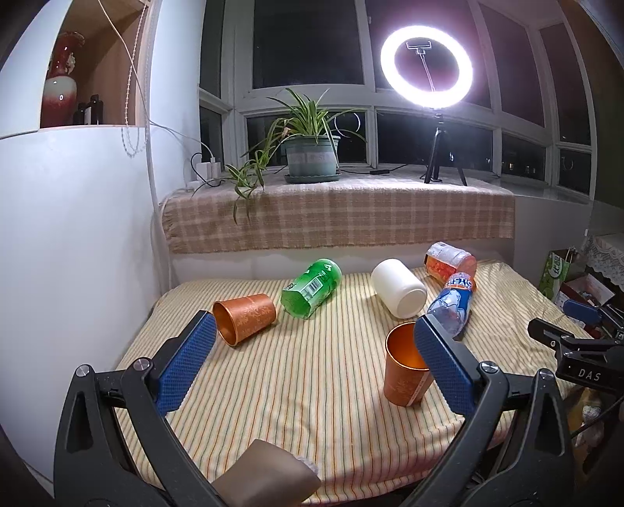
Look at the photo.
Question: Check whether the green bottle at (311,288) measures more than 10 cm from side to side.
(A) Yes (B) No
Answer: B

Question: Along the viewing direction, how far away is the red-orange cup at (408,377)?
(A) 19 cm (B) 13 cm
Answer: A

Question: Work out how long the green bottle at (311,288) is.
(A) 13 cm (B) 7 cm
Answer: A

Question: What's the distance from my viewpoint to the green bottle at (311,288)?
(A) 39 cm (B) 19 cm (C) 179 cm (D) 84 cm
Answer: A

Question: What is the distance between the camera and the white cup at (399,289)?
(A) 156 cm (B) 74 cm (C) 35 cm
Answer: C

